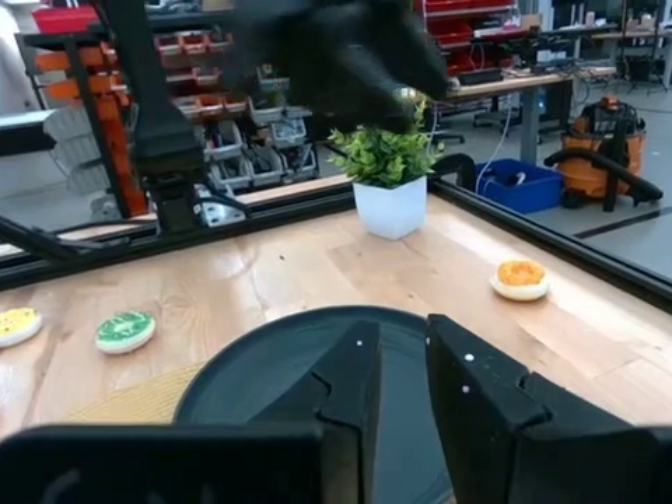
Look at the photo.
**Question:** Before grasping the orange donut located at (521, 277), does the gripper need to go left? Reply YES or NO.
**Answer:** NO

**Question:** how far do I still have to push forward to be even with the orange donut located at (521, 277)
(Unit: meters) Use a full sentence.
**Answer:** The approach depth from the fingertips to the orange donut located at (521, 277) is about 0.286 m.

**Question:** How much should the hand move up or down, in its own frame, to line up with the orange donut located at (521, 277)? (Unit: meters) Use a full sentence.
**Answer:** The gripper's vertical error to the orange donut located at (521, 277), expressed in its own frame, is 0.111 m down.

